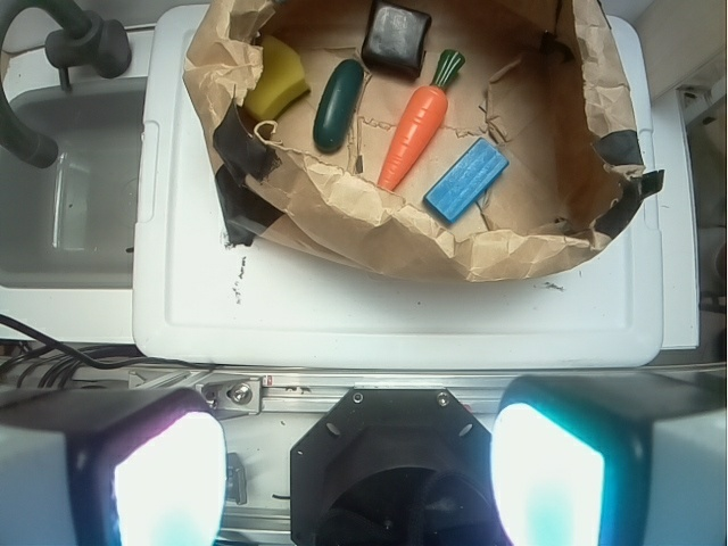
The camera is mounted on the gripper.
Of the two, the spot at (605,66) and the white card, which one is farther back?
not in frame
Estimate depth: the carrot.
around 27.0 cm
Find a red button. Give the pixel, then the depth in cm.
not in the image
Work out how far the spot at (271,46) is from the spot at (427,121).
around 12.6 cm
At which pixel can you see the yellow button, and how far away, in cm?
can't see any yellow button
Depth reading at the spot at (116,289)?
around 29.0 cm
